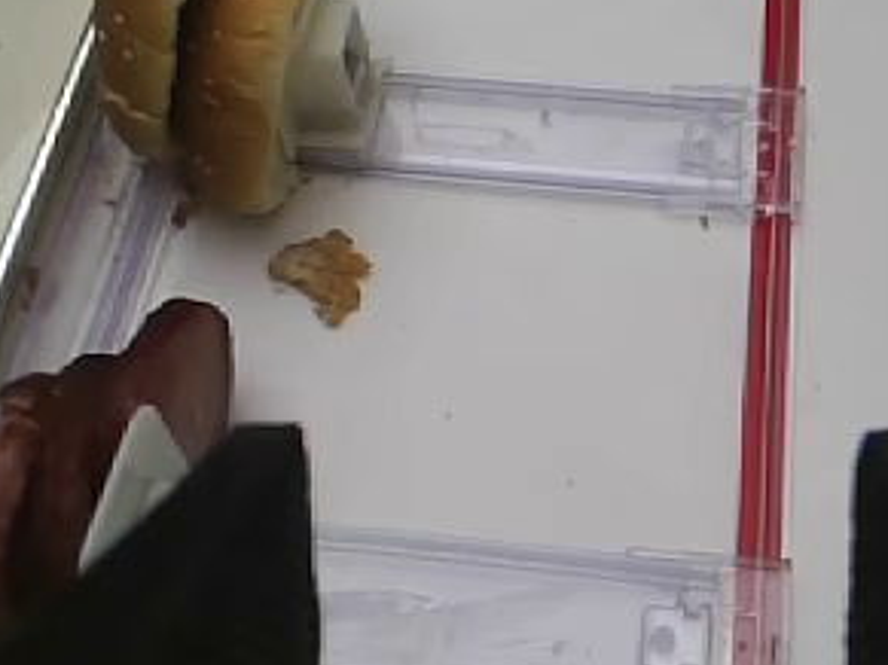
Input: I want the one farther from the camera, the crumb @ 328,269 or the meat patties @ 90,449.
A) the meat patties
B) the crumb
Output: B)
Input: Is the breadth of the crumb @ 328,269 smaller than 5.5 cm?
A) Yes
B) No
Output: A)
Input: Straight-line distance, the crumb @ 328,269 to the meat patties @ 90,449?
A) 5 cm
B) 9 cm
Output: B)
